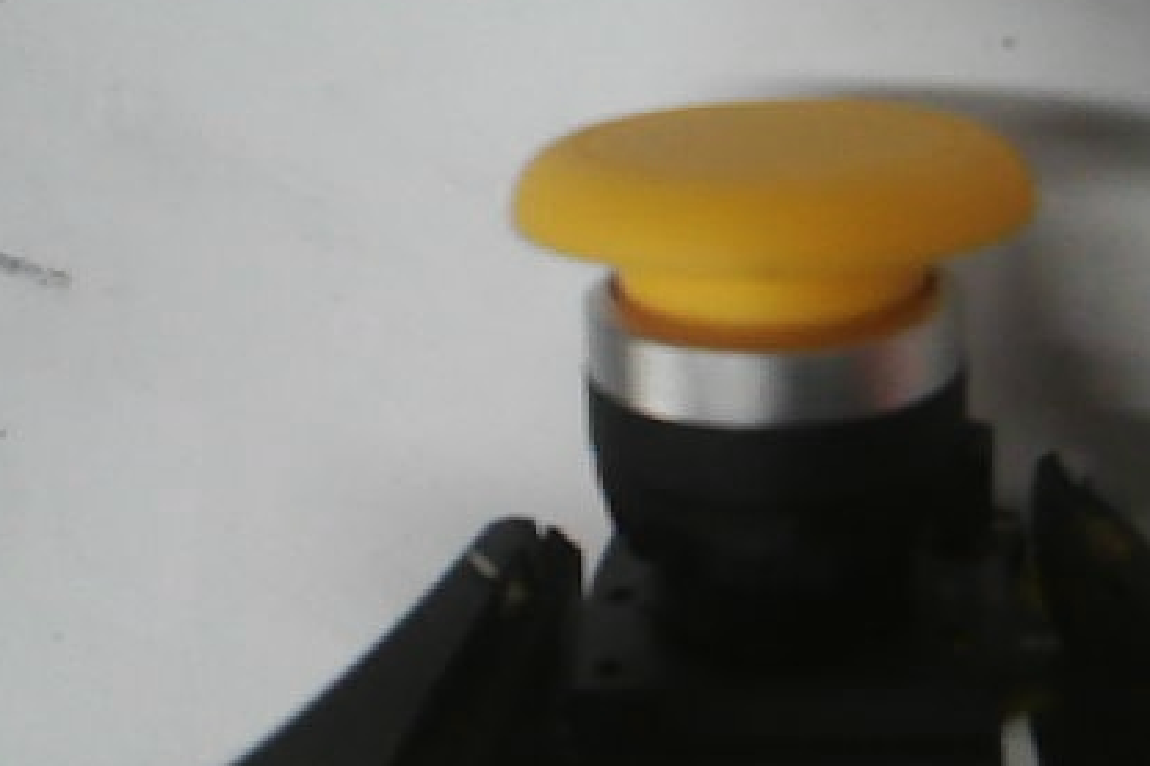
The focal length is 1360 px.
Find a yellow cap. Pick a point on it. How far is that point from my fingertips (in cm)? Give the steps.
Where the fingertips would meet: at (802, 610), depth: about 11.7 cm
Yellow cap: at (750, 219), depth: about 9.4 cm
Forward = object depth - fingertip depth = 9.4 - 11.7 = -2.3 cm
Right of the fingertips: about -0.4 cm
Down from the fingertips: about -3.3 cm
Straight-line distance = sqrt(forward^2 + right^2 + down^2) = sqrt((-2.3)^2 + (-0.4)^2 + (-3.3)^2) = 4.0 cm
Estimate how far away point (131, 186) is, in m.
0.17
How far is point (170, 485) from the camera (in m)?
0.17
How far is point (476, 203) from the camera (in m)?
0.15
